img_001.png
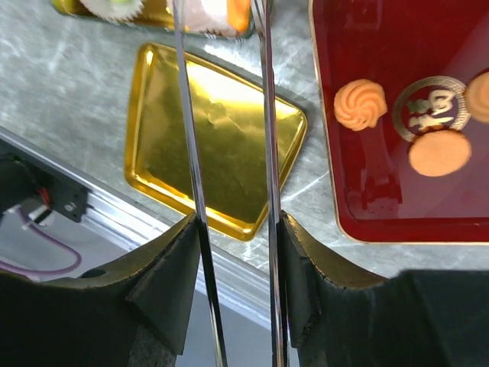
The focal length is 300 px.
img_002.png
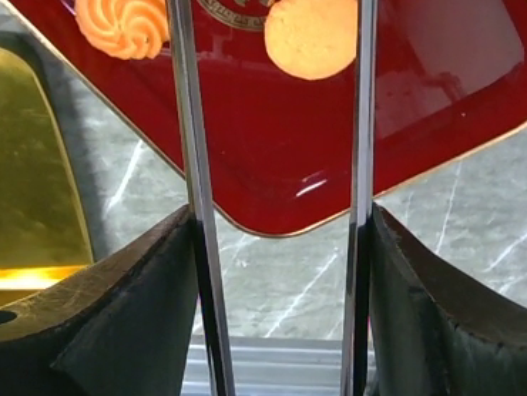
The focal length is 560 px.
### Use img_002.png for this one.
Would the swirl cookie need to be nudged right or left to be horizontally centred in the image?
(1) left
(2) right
(2) right

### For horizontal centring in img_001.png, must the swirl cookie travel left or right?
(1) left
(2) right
(1) left

